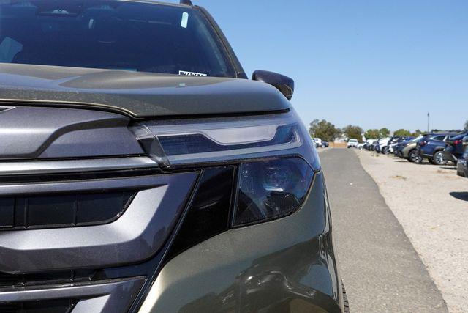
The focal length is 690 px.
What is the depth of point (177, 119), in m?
2.264
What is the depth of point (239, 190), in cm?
228.3
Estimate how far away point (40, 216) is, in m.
2.101
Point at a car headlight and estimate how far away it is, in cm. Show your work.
Position in the image: (245, 148)
Opposite edges: (134, 127), (312, 177)
Apparent size = sqrt((312 - 134)^2 + (177 - 127)^2) = 185 px
Real size ≈ 62.3 cm
Distance from the camera = focal length * real size / apparent size = 690 * 62.3 / 185 = 232.4 cm
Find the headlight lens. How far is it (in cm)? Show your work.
Position in the image: (271, 189)
Opposite edges: (235, 212), (309, 166)
Apparent size = sqrt((309 - 235)^2 + (212 - 166)^2) = 87 px
Real size ≈ 29.3 cm
Distance from the camera = focal length * real size / apparent size = 690 * 29.3 / 87 = 232.4 cm
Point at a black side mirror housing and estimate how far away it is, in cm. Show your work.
Position in the image: (276, 81)
Opposite edges: (254, 72), (293, 90)
Apparent size = sqrt((293 - 254)^2 + (90 - 72)^2) = 43 px
Real size ≈ 20.8 cm
Distance from the camera = focal length * real size / apparent size = 690 * 20.8 / 43 = 333.8 cm
